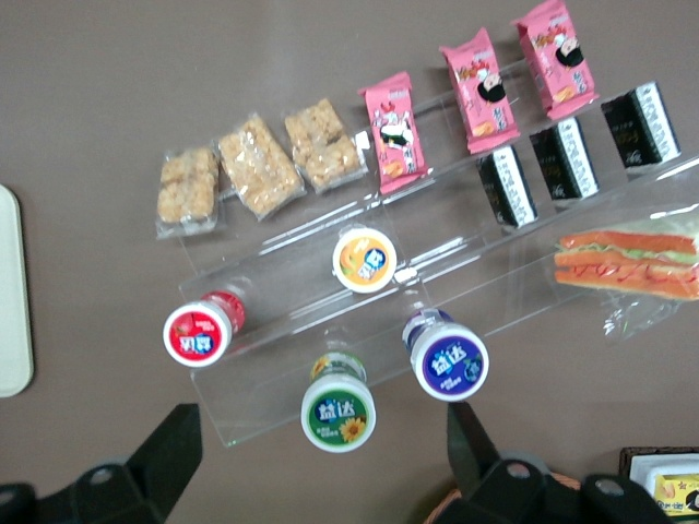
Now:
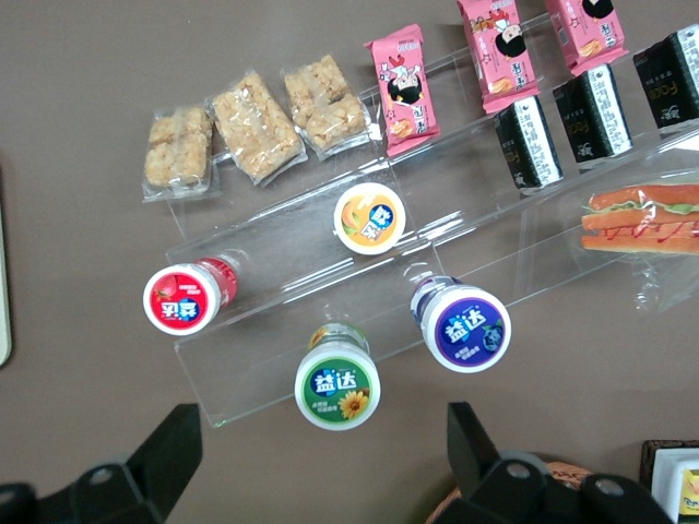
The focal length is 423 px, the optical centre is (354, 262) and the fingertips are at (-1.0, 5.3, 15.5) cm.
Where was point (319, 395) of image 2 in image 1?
[322, 422]
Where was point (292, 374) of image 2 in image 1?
[296, 398]
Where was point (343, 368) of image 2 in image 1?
[343, 398]
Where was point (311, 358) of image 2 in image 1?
[315, 390]
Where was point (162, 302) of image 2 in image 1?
[180, 337]
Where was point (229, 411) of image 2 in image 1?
[239, 431]
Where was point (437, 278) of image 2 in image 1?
[425, 312]
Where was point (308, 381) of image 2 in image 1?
[313, 410]
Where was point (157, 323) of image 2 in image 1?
[176, 356]
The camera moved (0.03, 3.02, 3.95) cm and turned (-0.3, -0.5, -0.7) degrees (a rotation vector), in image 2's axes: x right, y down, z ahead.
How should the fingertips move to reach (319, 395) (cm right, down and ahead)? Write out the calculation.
Match in image 1: (322, 422)
Lens distortion: small
Corrected for the turn = (322, 422) rotated by (0.3, 0.5, 0.7) degrees = (324, 419)
Parallax in y = 419 - 395 = 24 px
Pixels from centre = 419 - 262 = 157 px
Depth = (focal length × move down - pixels from centre × move ahead) / parallax = (423 × 3.02 - 157 × 3.95) / 24 = (1277.46 - 620.15) / 24 = 657.31 / 24 = 27.4 cm
Right of the camera = (x - centre x) × depth / focal length = (319 - 354) × 27.4 / 423 = -2.3 cm
Down from the camera = (y - centre y) × depth / focal length = (395 - 262) × 27.4 / 423 = 8.6 cm
Offset = (right, down, depth) - fingertips = (-2.3, 8.6, 27.4) - (-1.0, 5.3, 15.5) = (-1.3, 3.3, 11.9) cm
Is that point where the fingertips would close? no
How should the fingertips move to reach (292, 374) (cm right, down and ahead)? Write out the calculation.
Match in image 1: (296, 398)
Lens distortion: small
Corrected for the turn = (296, 398) rotated by (0.3, 0.5, 0.7) degrees = (298, 395)
Parallax in y = 395 - 374 = 21 px
Pixels from centre = 395 - 262 = 133 px
Depth = (focal length × move down - pixels from centre × move ahead) / parallax = (423 × 3.02 - 133 × 3.95) / 21 = (1277.46 - 525.35) / 21 = 752.11 / 21 = 35.8 cm
Right of the camera = (x - centre x) × depth / focal length = (292 - 354) × 35.8 / 423 = -5.2 cm
Down from the camera = (y - centre y) × depth / focal length = (374 - 262) × 35.8 / 423 = 9.5 cm
Offset = (right, down, depth) - fingertips = (-5.2, 9.5, 35.8) - (-1.0, 5.3, 15.5) = (-4.2, 4.2, 20.3) cm
Is that point where the fingertips would close? no
